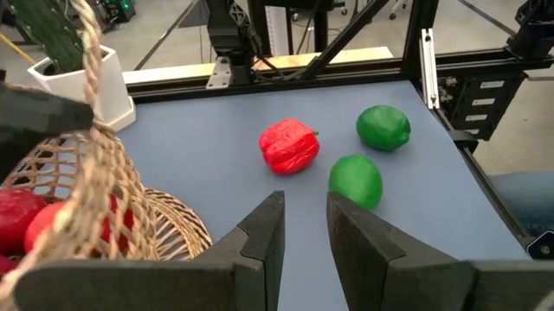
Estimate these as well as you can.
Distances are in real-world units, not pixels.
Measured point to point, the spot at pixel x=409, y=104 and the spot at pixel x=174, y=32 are 374.8cm apart.
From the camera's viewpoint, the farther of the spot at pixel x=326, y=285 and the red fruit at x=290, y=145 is the red fruit at x=290, y=145.
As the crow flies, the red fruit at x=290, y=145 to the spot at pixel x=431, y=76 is 33.6cm.
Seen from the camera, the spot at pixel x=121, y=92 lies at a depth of 55.2cm.
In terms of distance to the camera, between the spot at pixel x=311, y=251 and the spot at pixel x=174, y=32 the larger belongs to the spot at pixel x=174, y=32.
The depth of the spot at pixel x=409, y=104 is 53.5cm.
